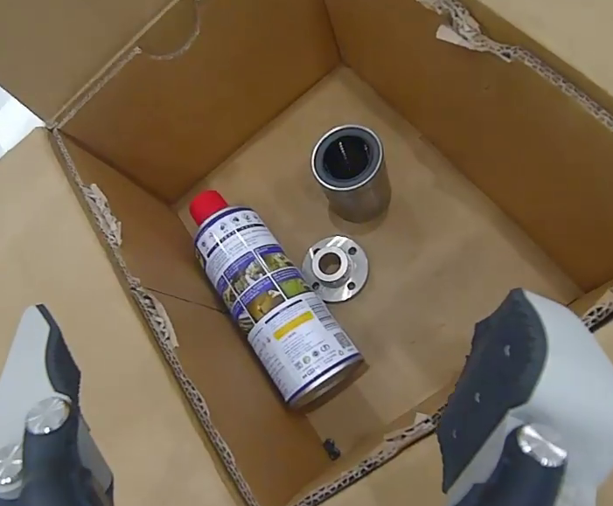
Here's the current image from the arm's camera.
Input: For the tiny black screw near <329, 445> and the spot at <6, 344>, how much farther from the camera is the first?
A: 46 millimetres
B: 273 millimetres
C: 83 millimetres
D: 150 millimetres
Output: C: 83 millimetres
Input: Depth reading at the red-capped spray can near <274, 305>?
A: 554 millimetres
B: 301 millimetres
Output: B: 301 millimetres
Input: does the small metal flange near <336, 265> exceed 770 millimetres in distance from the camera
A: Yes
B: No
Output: B: No
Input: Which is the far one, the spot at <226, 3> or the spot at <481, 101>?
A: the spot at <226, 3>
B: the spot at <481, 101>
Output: A: the spot at <226, 3>
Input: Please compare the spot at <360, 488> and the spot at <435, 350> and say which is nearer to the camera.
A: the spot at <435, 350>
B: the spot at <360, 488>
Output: B: the spot at <360, 488>
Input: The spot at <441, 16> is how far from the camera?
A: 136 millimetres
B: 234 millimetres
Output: B: 234 millimetres
